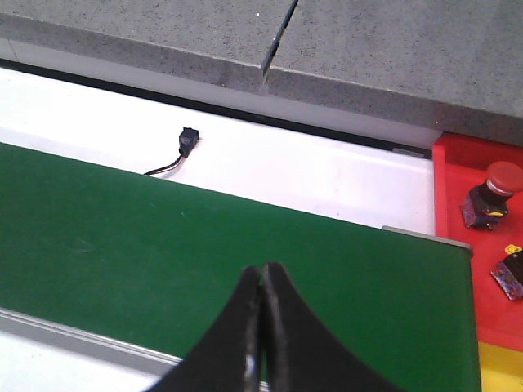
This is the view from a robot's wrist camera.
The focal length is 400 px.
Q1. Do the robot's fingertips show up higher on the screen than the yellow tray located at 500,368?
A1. yes

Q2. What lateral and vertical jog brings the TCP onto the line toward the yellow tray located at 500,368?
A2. right: 204 millimeters; down: 198 millimeters

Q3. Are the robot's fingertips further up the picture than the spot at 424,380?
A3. yes

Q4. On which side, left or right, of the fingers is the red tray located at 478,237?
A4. right

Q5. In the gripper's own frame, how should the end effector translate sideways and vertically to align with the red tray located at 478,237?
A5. right: 230 millimeters; down: 133 millimeters

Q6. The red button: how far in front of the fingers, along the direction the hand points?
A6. 270 millimeters

